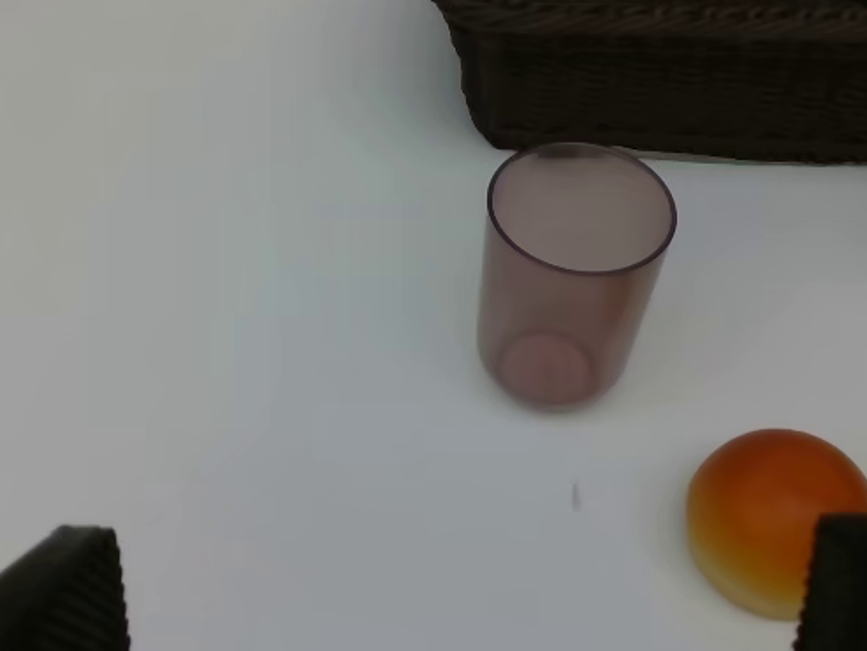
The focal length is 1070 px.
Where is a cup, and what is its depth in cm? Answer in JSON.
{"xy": [579, 233], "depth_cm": 44.0}
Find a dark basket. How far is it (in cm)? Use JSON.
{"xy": [755, 13], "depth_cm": 47.1}
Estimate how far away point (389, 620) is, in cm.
39.5
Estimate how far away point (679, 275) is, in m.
0.513
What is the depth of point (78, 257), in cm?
50.2
